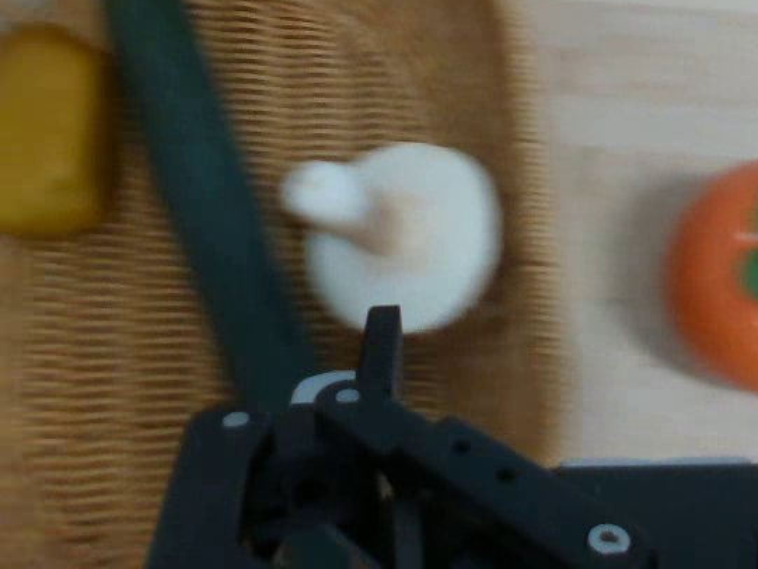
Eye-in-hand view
If you use the cucumber as a reference, is the mushroom on the left or the right in the photo?
right
If the gripper fingers can only open to 0.05 m, is the mushroom too wide to fit between them?
yes
